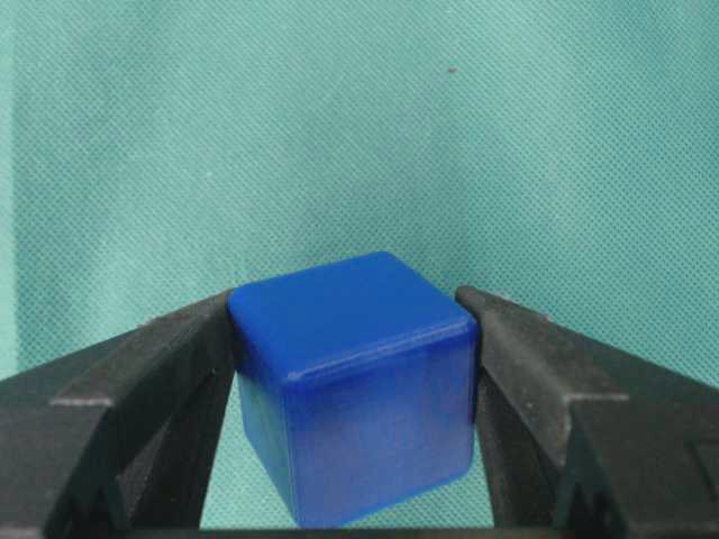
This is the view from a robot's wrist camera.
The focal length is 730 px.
Width across the blue block, please. A rough figure will do.
Answer:
It measures about 5 centimeters.
Depth to the blue block, please. A rough figure will do.
Answer:
Somewhere near 12 centimeters.
